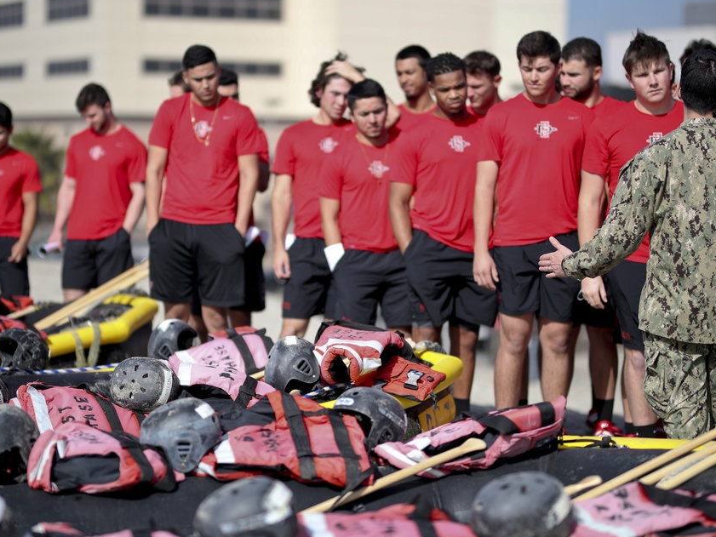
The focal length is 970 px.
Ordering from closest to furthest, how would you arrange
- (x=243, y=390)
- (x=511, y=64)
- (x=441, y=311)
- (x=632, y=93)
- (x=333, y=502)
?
(x=333, y=502) → (x=243, y=390) → (x=441, y=311) → (x=632, y=93) → (x=511, y=64)

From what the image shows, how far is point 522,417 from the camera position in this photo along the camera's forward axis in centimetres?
443

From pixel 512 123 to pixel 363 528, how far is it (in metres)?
3.38

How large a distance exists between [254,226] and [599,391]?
3.03m

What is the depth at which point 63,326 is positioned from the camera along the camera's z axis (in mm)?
7574

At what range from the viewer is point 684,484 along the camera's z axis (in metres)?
4.11

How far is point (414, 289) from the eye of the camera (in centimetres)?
671

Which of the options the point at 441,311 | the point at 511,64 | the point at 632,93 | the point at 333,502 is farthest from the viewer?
the point at 511,64

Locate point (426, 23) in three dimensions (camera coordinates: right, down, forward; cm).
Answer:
(305, -1099, 4360)

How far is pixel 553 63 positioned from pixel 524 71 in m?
0.19

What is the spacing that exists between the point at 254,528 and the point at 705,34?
2413 centimetres

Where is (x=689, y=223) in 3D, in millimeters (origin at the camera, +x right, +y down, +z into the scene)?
(1444, -197, 4221)

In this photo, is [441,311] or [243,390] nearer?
[243,390]

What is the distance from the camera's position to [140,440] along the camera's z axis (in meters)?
4.44

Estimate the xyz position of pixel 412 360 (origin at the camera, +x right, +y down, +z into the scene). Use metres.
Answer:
(0.32, 0.53, 5.66)

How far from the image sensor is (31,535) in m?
3.43

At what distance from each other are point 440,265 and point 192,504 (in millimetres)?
2920

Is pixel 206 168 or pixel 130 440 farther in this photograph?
pixel 206 168

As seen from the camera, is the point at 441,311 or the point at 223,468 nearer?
the point at 223,468

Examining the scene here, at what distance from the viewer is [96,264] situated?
886 cm

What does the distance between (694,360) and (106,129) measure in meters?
6.22

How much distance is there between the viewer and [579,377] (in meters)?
10.0

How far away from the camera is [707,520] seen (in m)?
3.59
